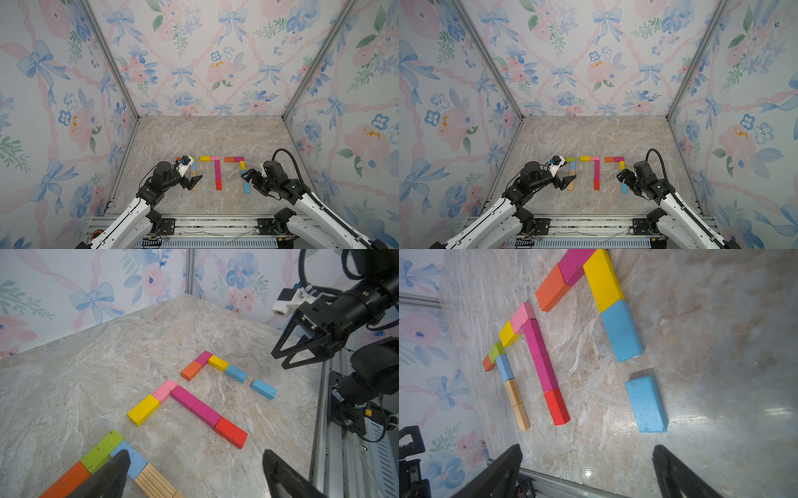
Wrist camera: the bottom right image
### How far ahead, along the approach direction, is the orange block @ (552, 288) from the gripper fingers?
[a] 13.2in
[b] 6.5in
[b] 6.5in

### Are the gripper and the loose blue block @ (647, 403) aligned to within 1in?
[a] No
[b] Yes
[a] No

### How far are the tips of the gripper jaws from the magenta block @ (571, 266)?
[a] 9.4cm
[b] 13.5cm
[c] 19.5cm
[c] 19.5cm

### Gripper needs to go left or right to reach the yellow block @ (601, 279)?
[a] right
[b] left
[a] right

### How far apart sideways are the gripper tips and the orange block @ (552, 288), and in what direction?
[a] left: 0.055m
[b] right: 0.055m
[a] left: 0.055m

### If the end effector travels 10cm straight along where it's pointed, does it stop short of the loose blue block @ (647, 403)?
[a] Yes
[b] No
[b] No

